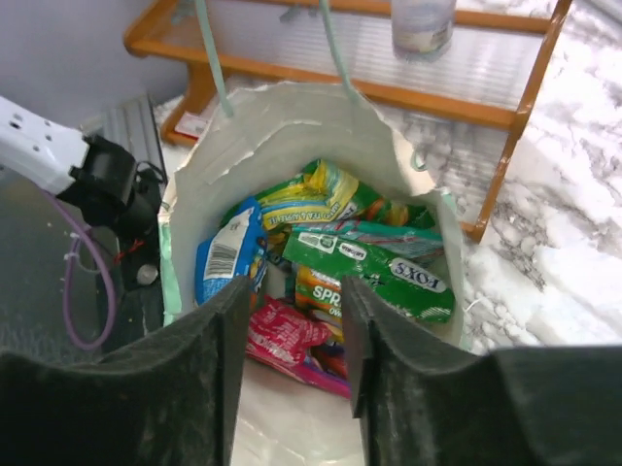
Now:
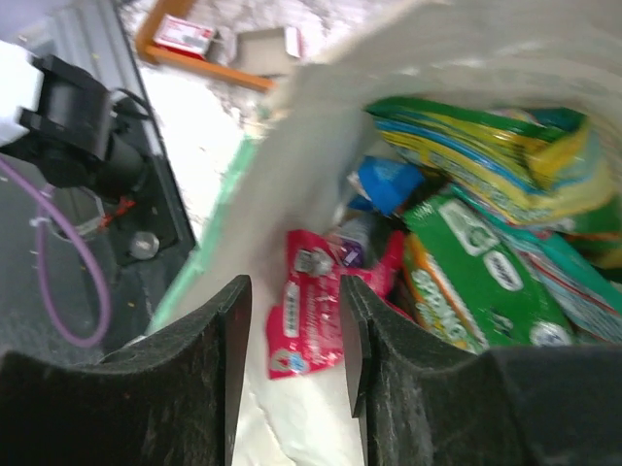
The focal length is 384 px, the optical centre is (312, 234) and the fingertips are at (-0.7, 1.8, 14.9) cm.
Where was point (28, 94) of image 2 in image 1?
[79, 159]
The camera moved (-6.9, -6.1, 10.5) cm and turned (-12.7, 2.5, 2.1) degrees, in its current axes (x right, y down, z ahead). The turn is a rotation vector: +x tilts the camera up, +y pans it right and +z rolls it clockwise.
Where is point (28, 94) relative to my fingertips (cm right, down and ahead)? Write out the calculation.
Same point in image 1: (79, 159)
Lens distortion: small
With the camera's turn undone = (79, 159) rotated by (12.7, -2.5, -2.1) degrees = (33, 71)
Parallax in y = 71 - 94 = -23 px
Pixels from centre = 71 - 234 = -163 px
Depth = (focal length × move down - pixels from centre × move ahead) / parallax = (384 × (-6.1) - (-163) × 10.5) / (-23) = (-2342.4 - (-1711.5)) / (-23) = -630.9 / (-23) = 27.4 cm
Right of the camera ≈ -20.6 cm
Down from the camera ≈ -10.2 cm
From the fingertips = (right, down, depth) - fingertips = (-20.6, -10.2, 27.4) - (-0.7, 1.8, 14.9) = (-19.9, -12.0, 12.5) cm
Between the fingers? no
